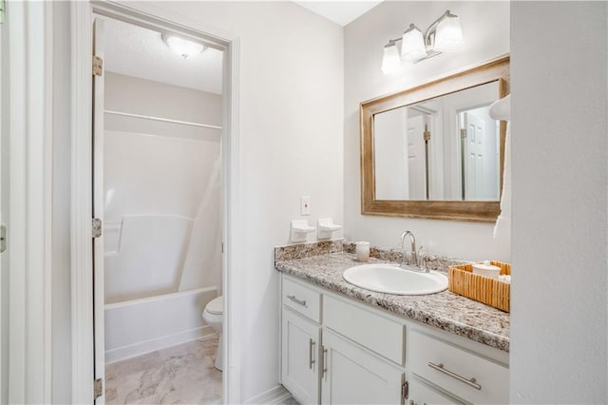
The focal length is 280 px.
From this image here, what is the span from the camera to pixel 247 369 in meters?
1.56

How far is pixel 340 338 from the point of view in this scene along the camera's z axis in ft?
4.16

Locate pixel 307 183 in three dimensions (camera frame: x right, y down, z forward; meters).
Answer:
(0.02, -0.13, 1.81)

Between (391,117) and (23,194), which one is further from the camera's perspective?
(391,117)

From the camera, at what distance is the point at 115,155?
2611mm

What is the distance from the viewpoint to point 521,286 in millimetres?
390

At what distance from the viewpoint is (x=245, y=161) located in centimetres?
155

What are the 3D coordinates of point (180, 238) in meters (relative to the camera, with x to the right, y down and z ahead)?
(-1.26, 0.36, 2.84)

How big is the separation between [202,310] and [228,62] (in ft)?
6.89

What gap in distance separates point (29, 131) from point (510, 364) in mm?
1354

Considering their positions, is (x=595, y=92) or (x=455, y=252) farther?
(x=455, y=252)

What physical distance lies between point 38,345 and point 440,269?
5.52ft

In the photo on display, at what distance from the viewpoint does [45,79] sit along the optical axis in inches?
37.2

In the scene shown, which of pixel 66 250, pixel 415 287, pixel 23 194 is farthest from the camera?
pixel 415 287

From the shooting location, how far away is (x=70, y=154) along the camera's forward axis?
3.77 ft

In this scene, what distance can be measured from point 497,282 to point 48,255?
156 centimetres

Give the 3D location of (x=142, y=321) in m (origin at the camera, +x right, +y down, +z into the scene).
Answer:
(-1.28, 0.95, 2.22)

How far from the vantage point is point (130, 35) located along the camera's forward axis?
202cm

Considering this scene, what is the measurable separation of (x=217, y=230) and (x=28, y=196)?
2.01 metres

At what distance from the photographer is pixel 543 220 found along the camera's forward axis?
1.20 ft

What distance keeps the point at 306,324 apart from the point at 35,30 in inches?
62.5

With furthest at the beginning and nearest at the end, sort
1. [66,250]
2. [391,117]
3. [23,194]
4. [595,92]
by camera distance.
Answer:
1. [391,117]
2. [66,250]
3. [23,194]
4. [595,92]
